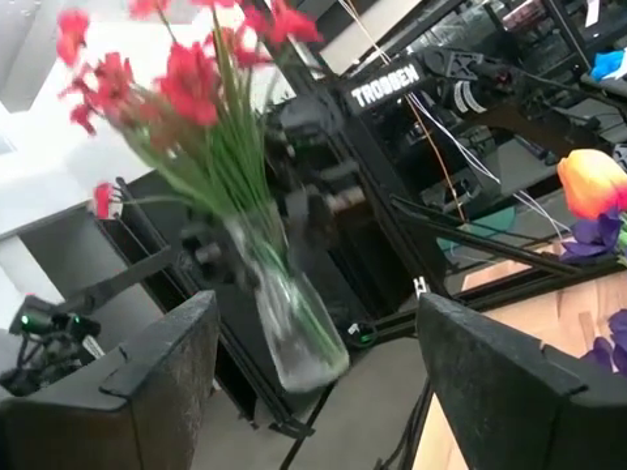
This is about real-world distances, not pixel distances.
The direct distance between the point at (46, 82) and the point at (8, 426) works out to 3.47 m.
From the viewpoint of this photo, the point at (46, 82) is 2.79 m away.
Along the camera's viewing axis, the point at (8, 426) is 0.03 m out.
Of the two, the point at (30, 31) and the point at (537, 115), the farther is the point at (30, 31).
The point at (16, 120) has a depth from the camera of 2.84 m.
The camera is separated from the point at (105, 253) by 2.85 m.
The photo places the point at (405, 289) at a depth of 3.26 m.
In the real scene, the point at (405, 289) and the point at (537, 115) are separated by 2.80 m, point to point.
